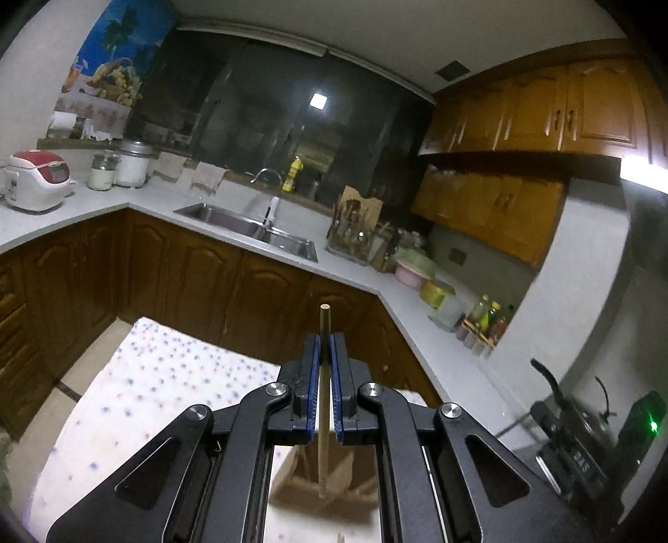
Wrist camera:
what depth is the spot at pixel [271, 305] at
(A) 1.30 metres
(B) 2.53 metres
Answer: A
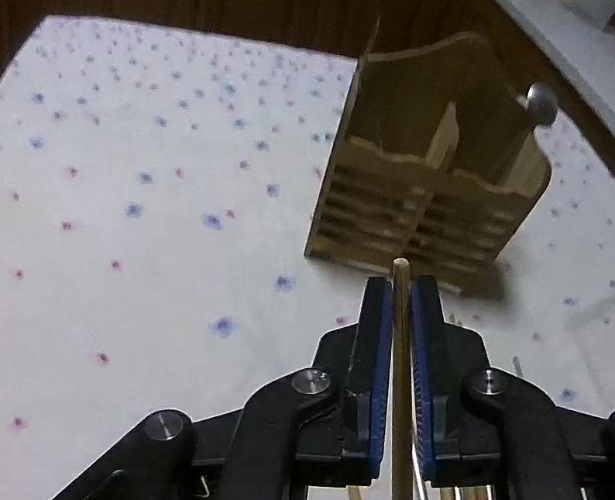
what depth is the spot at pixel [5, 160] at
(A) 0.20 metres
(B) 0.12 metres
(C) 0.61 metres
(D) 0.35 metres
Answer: D
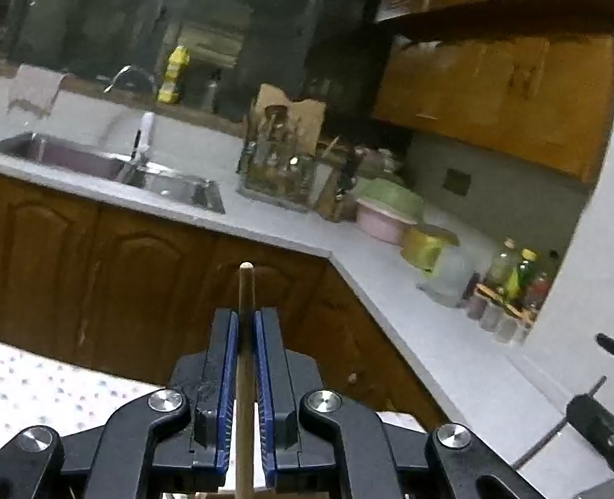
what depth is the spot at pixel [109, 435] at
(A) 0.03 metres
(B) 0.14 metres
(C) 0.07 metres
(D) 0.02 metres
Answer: C
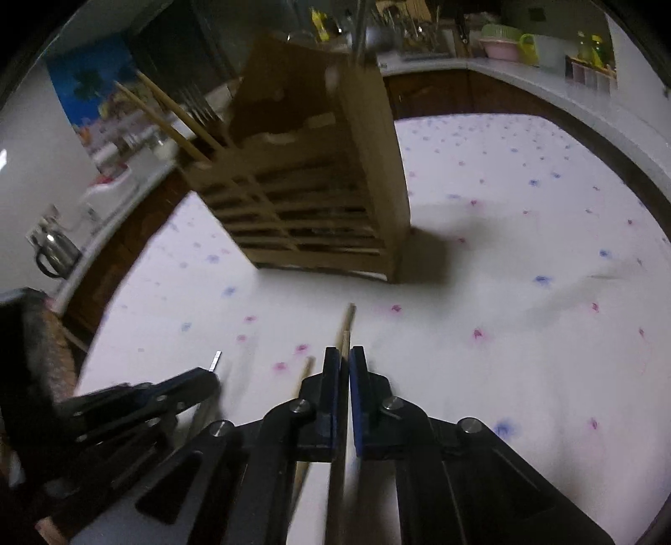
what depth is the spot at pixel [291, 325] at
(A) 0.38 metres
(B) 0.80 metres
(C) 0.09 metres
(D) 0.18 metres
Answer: D
